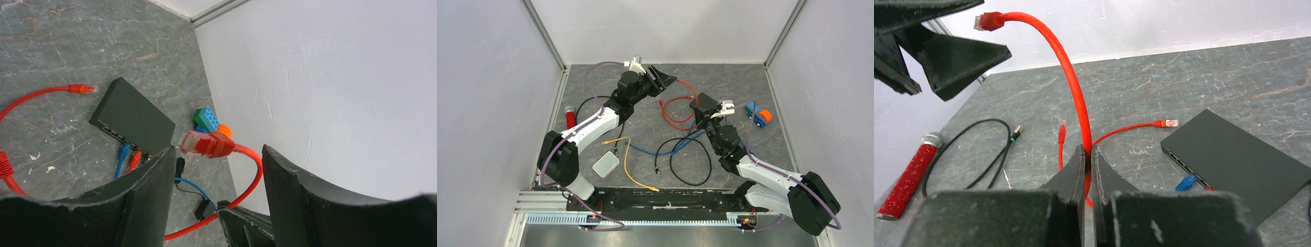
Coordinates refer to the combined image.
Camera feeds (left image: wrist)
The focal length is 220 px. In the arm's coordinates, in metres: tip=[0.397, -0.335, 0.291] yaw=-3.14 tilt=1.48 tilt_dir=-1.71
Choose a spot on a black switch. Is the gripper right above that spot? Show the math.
Black switch: at (134, 116)
Where the gripper would land: (218, 151)
Error right in the image: about 0.098 m (measured parallel to the ground, though from here the point appears left of the landing spot)
Error up in the image: about 0.161 m
Image right, in the arm's axes = (cos(yaw), sin(yaw)) = (cos(-3.14), sin(-3.14)) = (-1.000, -0.002)
Image up, in the arm's axes = (-sin(yaw), cos(yaw)) = (0.002, -1.000)
Move = error right * image right + error up * image up = 0.098 * (-1.000, -0.002) + 0.161 * (0.002, -1.000) = (-0.098, -0.161) m
Target = tip + move = (0.397, -0.335) + (-0.098, -0.161) = (0.299, -0.496) m
Length of the move = sqrt((-0.098)^2 + (-0.161)^2) = 0.188 m
Lined up (within 0.02 m)? 0.188 >= 0.02, so no
